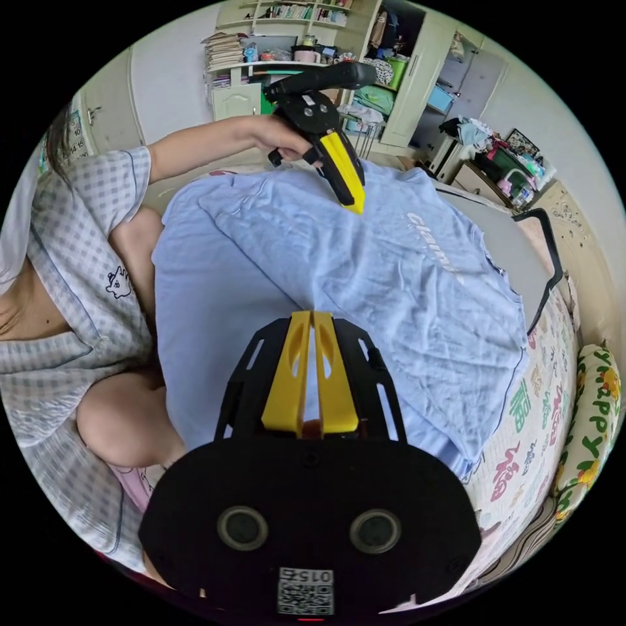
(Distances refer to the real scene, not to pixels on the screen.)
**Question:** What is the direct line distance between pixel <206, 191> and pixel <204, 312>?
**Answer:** My estimate is 25.3 centimetres.

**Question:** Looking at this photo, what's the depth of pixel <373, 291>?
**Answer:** About 23.4 centimetres from the camera.

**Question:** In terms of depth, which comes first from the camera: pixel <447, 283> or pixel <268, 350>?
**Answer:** It looks like pixel <268, 350> is nearer.

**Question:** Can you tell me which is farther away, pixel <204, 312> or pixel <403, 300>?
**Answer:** Looks like pixel <403, 300>.

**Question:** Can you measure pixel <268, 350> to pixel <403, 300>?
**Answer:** I'd say 21.3 centimetres.

